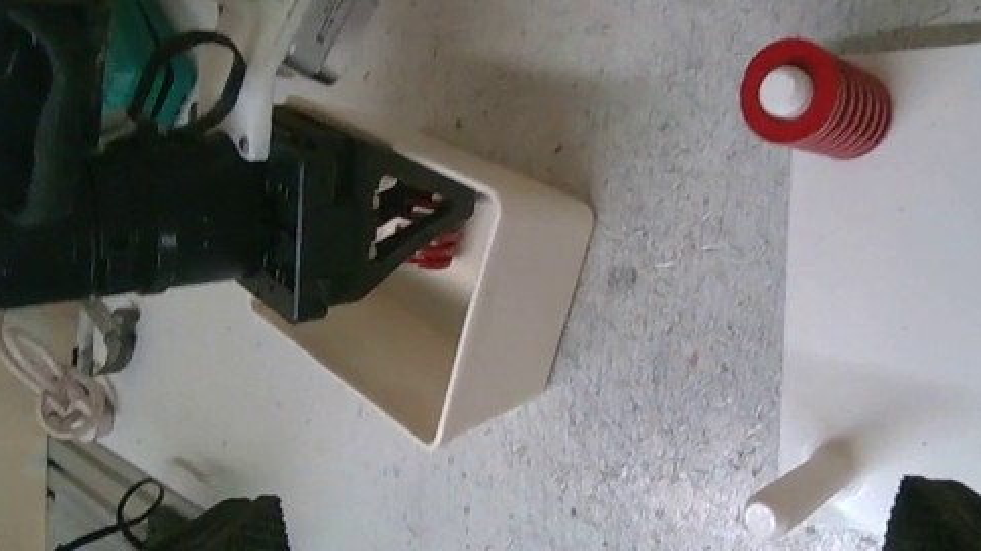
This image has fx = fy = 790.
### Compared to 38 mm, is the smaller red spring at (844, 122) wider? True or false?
False

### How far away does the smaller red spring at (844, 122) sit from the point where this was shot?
22.5 cm or so.

